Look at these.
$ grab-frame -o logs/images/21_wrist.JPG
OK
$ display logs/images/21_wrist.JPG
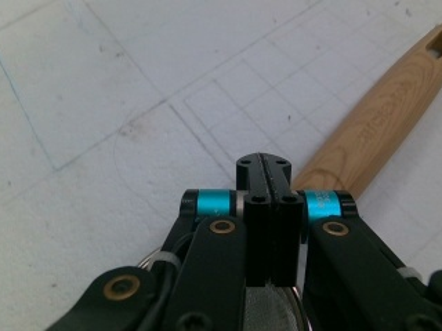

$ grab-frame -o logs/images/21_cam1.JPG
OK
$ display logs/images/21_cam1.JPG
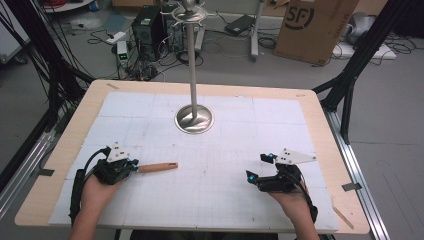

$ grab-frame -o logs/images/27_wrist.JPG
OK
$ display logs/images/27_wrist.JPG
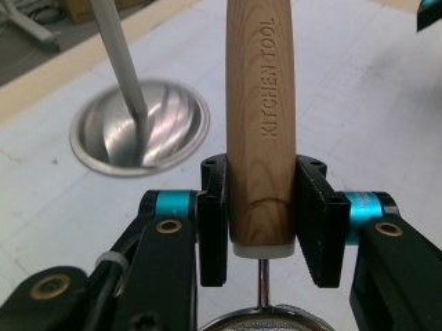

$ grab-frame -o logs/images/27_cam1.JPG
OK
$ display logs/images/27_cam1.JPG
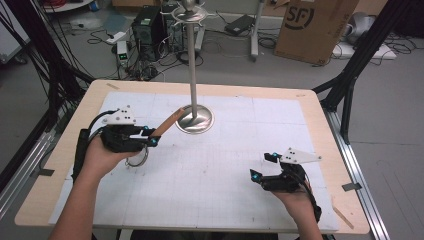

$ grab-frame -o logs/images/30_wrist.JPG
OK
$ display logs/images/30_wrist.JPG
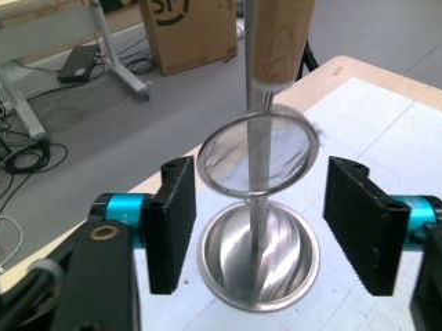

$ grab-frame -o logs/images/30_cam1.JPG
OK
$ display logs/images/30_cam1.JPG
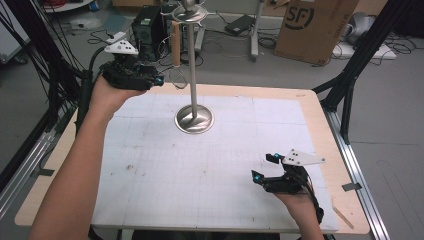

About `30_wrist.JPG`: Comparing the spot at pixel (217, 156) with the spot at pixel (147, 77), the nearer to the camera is the spot at pixel (217, 156).
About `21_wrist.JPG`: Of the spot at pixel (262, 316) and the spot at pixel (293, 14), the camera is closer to the spot at pixel (262, 316).
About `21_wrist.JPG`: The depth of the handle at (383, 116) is 12 centimeters.
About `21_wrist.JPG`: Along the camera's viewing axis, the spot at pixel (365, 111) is 12 centimeters out.
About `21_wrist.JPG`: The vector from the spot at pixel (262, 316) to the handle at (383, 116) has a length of 9 centimeters.
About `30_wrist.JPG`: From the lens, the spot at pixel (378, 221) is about 7 centimeters away.
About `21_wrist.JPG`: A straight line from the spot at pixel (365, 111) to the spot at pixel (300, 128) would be 3 centimeters long.
